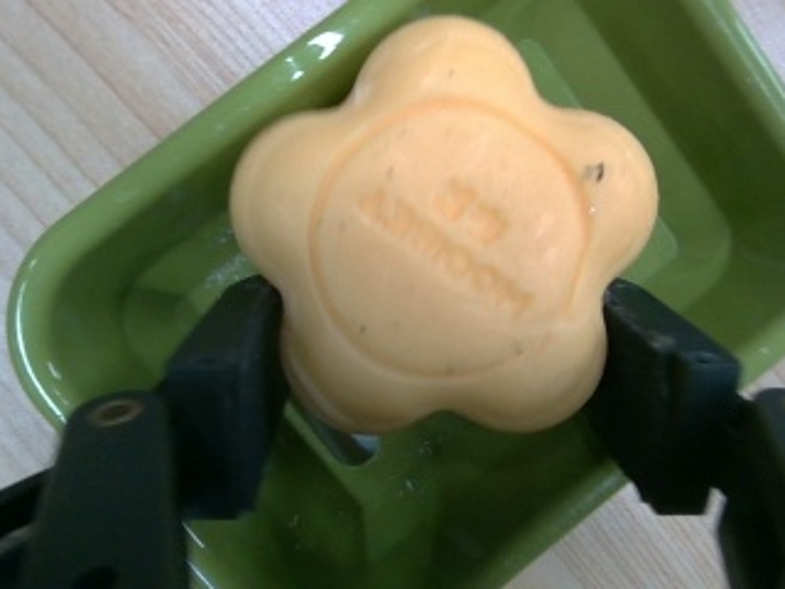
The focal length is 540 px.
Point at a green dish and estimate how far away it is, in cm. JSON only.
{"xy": [437, 516], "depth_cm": 10.7}
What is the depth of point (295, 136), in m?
0.072
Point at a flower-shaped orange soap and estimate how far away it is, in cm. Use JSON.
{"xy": [445, 202], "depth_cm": 6.9}
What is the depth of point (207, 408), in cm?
6.4
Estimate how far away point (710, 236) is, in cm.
10.8
